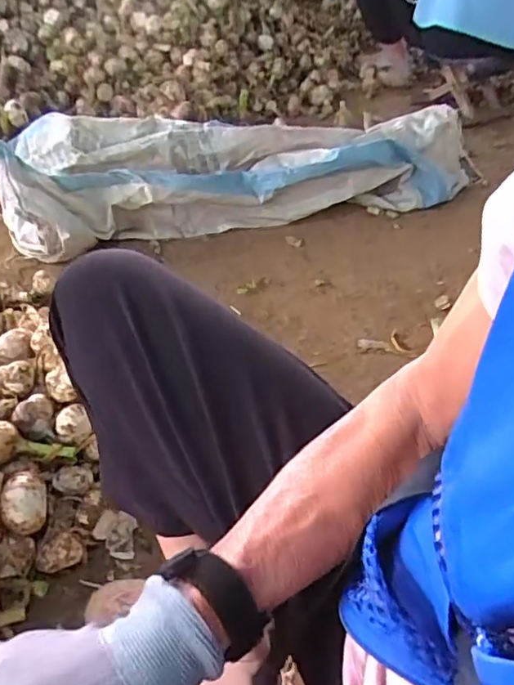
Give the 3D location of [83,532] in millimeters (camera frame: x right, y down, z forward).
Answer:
(-197, 215, 618)

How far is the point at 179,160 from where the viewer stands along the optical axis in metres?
1.141

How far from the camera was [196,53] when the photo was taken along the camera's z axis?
4.731 feet

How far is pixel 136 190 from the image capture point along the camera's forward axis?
1.027m

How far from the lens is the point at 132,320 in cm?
43.7

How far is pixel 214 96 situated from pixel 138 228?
0.531m

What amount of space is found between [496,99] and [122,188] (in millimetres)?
1259

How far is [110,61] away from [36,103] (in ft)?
0.715

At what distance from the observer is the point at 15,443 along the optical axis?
609 mm

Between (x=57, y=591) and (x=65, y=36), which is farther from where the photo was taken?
(x=65, y=36)

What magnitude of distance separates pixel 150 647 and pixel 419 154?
121.5cm

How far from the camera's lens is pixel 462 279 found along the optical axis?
105.7 centimetres

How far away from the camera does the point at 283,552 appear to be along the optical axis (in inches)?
11.74

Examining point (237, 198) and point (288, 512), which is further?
point (237, 198)

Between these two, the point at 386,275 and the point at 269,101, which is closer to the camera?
the point at 386,275

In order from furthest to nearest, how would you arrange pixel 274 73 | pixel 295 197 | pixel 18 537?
pixel 274 73, pixel 295 197, pixel 18 537

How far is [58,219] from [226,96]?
0.689 meters

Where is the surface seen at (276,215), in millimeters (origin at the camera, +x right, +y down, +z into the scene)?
(40, -265, 1154)

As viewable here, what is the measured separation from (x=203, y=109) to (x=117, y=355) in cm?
111.6

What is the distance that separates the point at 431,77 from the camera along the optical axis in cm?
169.3

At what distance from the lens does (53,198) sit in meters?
0.960

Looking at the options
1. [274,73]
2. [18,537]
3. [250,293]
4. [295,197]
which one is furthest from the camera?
[274,73]

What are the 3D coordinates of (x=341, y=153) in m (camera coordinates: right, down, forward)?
(0.168, -0.379, 1.115)
